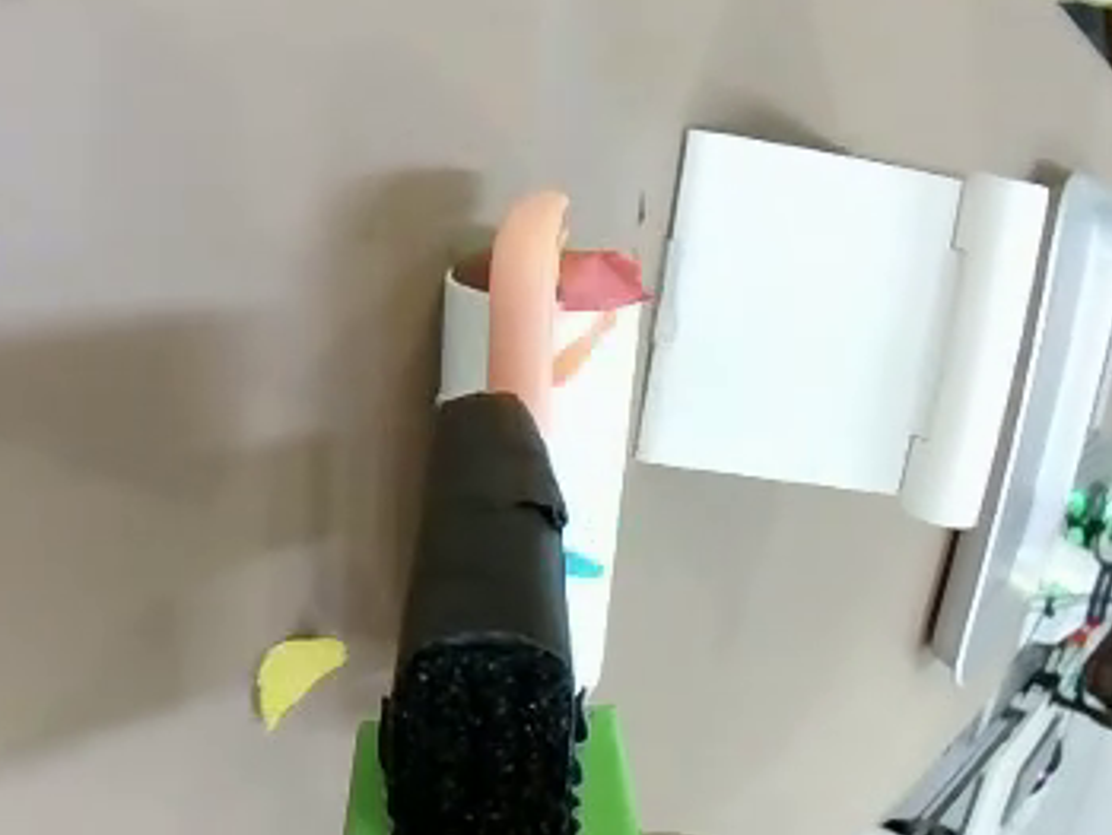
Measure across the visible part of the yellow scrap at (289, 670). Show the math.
Actual size ≈ 2.4 cm
Edges: (254, 705), (328, 635)
Size in the image = sqrt((328 - 254)^2 + (705 - 635)^2) = 102 px
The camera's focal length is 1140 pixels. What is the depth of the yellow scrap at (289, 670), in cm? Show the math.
Distance = focal length * actual size / size in the image = 1140 * 2.4 / 102 = 26.8 cm
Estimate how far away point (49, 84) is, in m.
0.17
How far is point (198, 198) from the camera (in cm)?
20.1
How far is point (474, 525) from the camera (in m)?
0.15
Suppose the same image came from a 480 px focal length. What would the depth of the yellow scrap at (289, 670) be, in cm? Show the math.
Distance = focal length * actual size / size in the image = 480 * 2.4 / 102 = 11.3 cm
